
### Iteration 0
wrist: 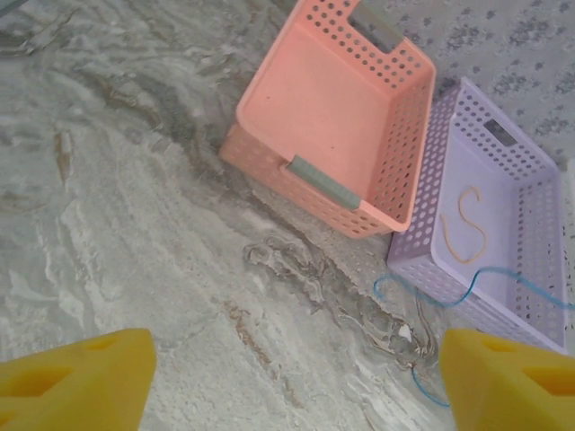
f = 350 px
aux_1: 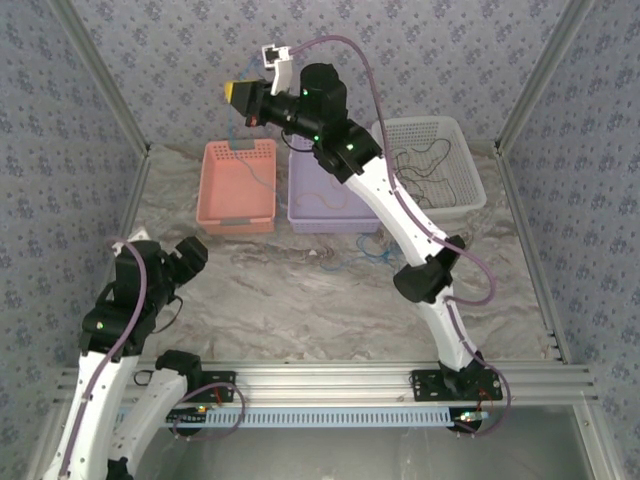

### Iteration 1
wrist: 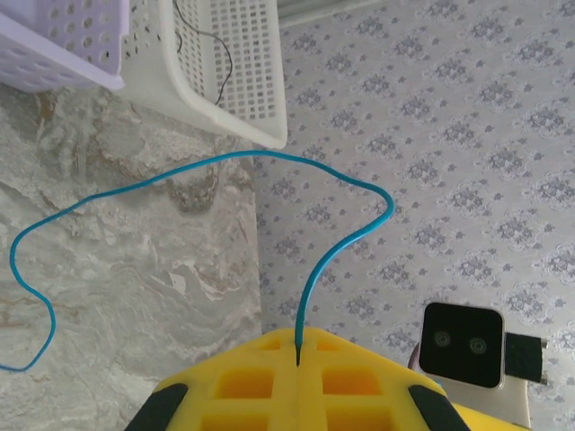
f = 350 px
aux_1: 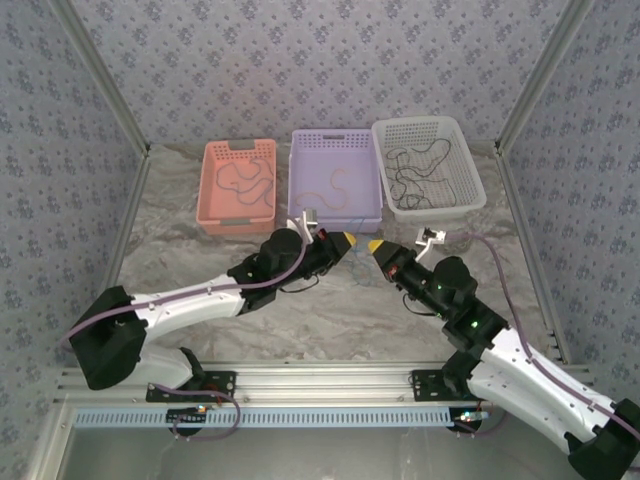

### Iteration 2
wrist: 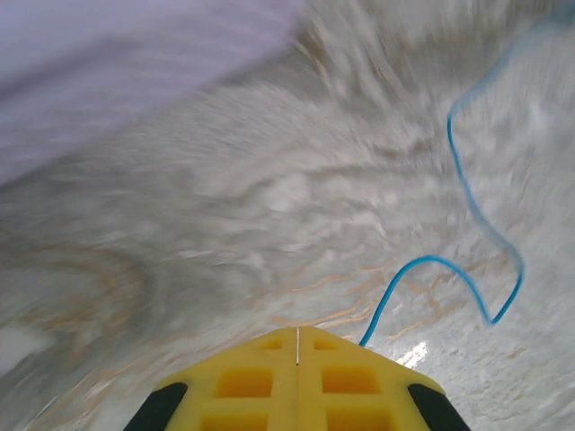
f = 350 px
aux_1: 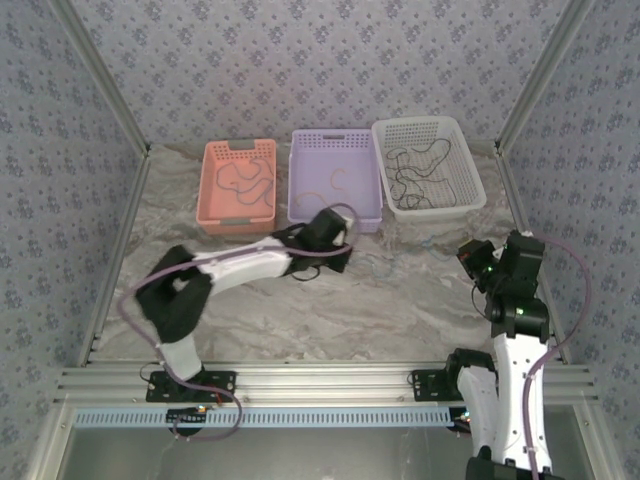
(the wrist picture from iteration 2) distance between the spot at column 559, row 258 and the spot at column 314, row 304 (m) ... 0.151
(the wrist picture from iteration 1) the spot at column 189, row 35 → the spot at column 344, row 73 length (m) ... 0.320
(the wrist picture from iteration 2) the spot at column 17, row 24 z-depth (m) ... 0.162
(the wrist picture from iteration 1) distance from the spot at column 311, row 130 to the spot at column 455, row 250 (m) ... 0.340
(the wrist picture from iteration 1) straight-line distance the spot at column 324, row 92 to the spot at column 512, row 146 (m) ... 0.343
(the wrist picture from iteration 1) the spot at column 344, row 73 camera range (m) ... 0.675
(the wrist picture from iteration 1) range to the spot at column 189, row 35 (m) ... 0.462
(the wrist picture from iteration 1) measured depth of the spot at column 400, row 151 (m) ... 0.631
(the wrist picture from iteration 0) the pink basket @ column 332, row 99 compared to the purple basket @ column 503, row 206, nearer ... pink basket
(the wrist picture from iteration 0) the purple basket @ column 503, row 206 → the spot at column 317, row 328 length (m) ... 0.453
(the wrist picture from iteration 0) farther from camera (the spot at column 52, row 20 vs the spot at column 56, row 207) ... spot at column 52, row 20
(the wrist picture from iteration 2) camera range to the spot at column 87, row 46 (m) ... 0.167
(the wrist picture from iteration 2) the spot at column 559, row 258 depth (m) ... 0.204
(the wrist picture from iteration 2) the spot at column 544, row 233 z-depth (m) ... 0.205
